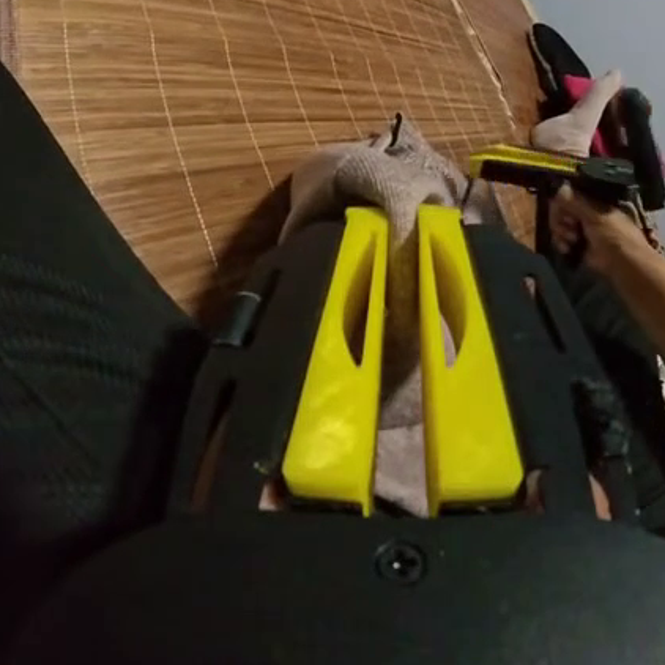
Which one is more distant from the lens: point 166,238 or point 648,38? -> point 648,38
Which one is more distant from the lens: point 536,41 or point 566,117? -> point 536,41
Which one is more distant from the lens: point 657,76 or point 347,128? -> point 657,76
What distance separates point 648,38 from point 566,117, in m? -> 2.19
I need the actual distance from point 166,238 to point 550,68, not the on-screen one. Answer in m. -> 1.47
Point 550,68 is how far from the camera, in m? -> 1.21
